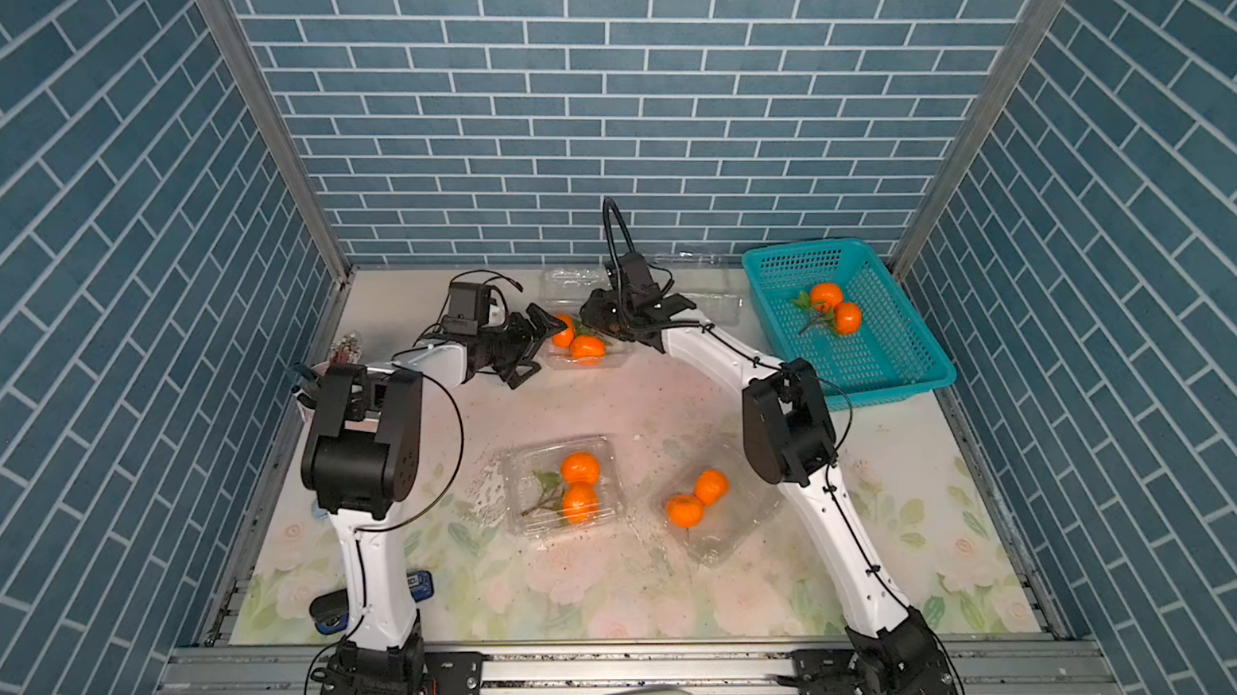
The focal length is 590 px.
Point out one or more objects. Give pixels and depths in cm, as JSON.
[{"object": "middle orange pair with leaves", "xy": [824, 297], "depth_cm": 112.9}, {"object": "front left orange pair", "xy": [572, 492], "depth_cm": 86.6}, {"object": "front right orange pair", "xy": [686, 511], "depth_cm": 85.6}]
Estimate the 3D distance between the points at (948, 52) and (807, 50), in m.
0.230
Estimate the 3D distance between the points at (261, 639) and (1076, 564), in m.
1.129
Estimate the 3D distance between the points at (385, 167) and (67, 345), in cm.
57.7
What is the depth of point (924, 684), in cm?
75.1
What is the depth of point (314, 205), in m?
1.116
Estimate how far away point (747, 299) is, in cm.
115.4
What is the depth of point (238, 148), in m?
0.937
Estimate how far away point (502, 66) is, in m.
0.931
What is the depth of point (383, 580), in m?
0.602
